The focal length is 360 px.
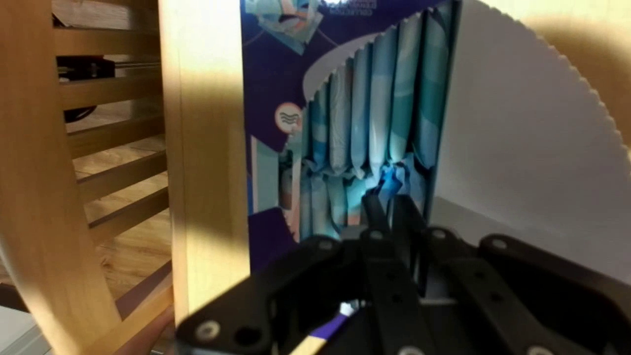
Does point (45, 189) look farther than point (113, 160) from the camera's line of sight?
No

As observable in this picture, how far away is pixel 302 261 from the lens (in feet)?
0.363

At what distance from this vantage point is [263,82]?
167 mm

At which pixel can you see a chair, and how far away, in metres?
(37, 172), 0.297 metres

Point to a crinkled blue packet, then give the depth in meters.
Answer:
(392, 181), 0.181 meters

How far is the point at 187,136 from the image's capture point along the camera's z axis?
1.125ft

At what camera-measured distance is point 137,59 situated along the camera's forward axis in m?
0.376

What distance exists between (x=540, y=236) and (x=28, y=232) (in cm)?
36.4

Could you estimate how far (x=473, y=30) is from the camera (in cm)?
14.1

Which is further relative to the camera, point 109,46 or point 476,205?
point 109,46

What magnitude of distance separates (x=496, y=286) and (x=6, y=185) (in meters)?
0.340

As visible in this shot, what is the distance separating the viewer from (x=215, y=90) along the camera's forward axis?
320 mm

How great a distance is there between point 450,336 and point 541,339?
19 mm

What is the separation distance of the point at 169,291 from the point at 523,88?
16.63 inches

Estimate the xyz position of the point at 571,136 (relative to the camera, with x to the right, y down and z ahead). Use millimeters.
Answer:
(99, -17, 142)

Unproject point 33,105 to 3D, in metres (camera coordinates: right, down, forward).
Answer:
(-0.223, -0.058, 0.284)

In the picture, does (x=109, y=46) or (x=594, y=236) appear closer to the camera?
(x=594, y=236)

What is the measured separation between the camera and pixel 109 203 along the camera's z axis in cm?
39.4

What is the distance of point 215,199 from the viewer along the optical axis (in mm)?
362
